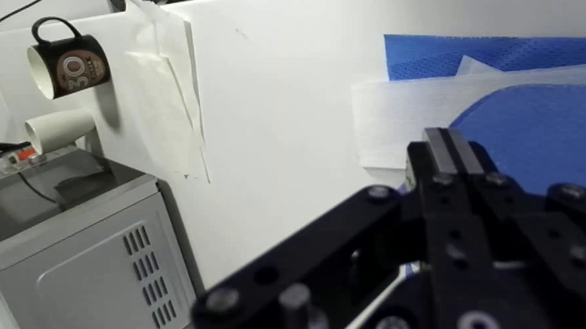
**Could you figure out which of the white mug near (56, 128) and the blue towel near (562, 133) is farther away?**
Of the pair the white mug near (56, 128) and the blue towel near (562, 133), the one farther out is the white mug.

**How far apart are the white mug near (56, 128) and the blue towel near (562, 133) in real space, point to point?**
The white mug near (56, 128) and the blue towel near (562, 133) are 36.1 inches apart.

**How wide does the hand have to open to take the white mug near (56, 128)?**
The white mug near (56, 128) is roughly 2.6 inches across.

